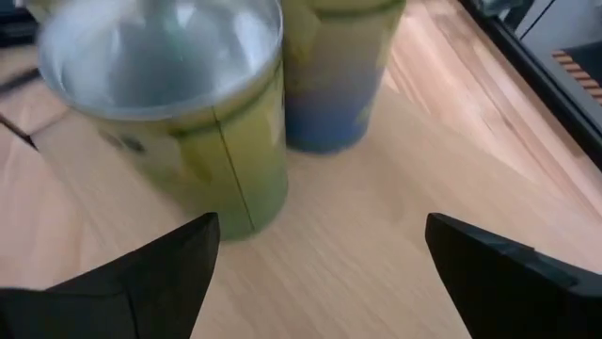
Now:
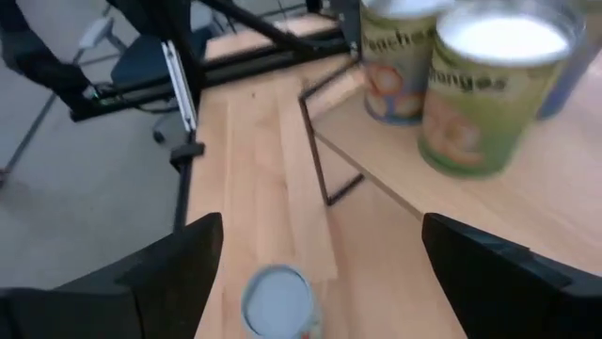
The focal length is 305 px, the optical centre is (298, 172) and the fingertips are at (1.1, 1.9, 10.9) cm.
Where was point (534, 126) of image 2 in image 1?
[317, 163]
